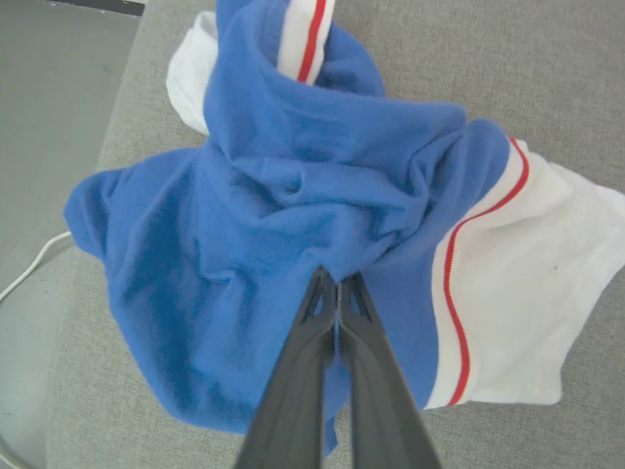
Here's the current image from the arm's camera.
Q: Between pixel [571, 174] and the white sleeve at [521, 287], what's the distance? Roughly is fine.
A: ~75 mm
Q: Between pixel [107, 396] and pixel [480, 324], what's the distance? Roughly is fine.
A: ~231 mm
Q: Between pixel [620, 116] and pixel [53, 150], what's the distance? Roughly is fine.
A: ~872 mm
